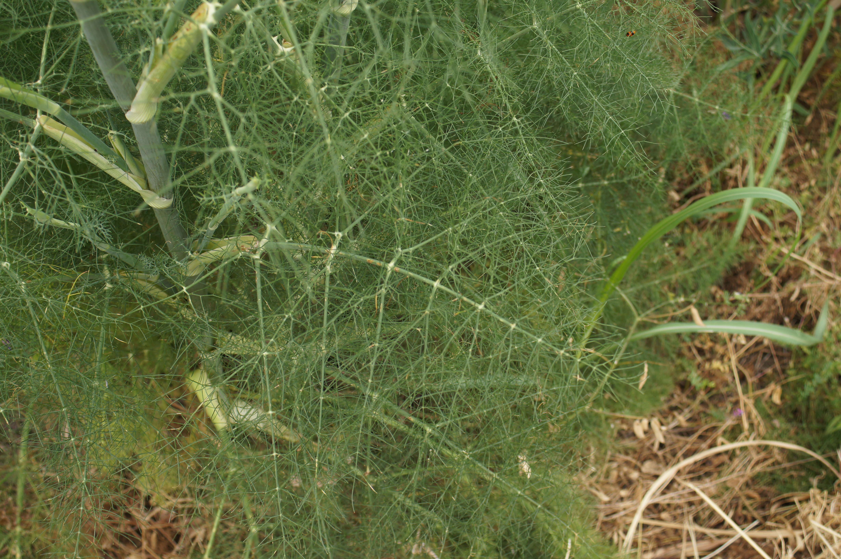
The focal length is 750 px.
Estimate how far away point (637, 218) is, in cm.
64.3
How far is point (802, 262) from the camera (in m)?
0.74
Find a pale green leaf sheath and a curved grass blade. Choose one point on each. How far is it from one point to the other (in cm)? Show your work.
Pale green leaf sheath: pixel (102, 162), depth ≈ 41.2 cm
Curved grass blade: pixel (675, 222), depth ≈ 55.5 cm
Gap in the image plane ≈ 36.3 cm
Depth gap = 55.5 - 41.2 = 14.3 cm
Distance = sqrt(gap in the image plane^2 + depth gap^2) = sqrt(36.3^2 + 14.3^2) = 39.0 cm
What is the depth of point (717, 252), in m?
0.71
